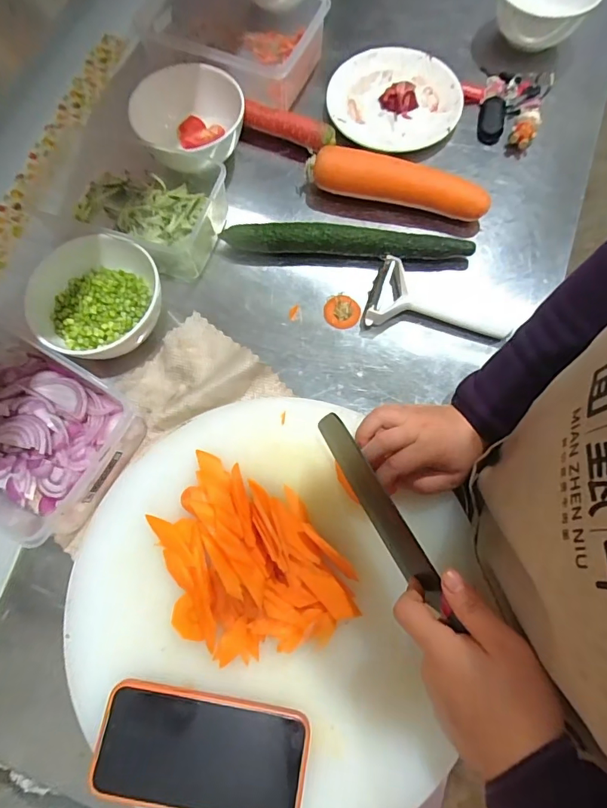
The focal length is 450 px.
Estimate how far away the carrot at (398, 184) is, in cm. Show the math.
Opposite edges: (307, 165), (490, 203)
True size ≈ 22.4 cm
Size in pixels = √((490 - 307)² + (203 - 165)²) = 187 px
Depth = focal length · true size / size in pixels = 450 · 22.4 / 187 = 53.9 cm
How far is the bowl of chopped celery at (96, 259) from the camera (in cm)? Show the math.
Opposite edges: (24, 297), (161, 296)
True size ≈ 14.8 cm
Size in pixels = √((161 - 24)² + (297 - 296)²) = 137 px
Depth = focal length · true size / size in pixels = 450 · 14.8 / 137 = 48.6 cm
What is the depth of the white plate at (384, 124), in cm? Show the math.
Opposite edges: (325, 101), (464, 101)
True size ≈ 18.2 cm
Size in pixels = 464 - 325 = 139 px
Depth = focal length · true size / size in pixels = 450 · 18.2 / 139 = 58.9 cm
